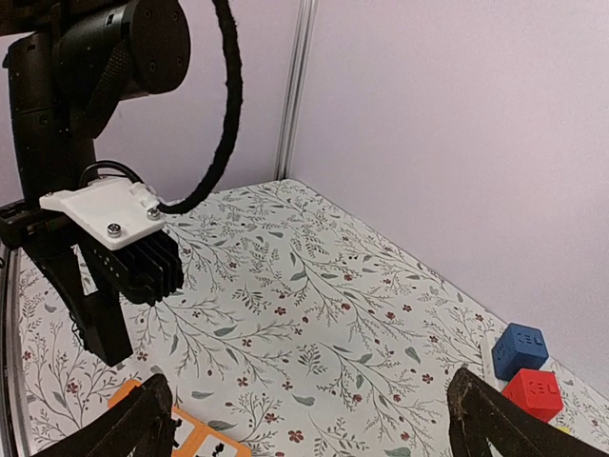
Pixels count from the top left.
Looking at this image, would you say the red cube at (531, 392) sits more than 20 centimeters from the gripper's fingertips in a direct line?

Yes

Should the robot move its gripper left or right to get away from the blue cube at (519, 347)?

Left

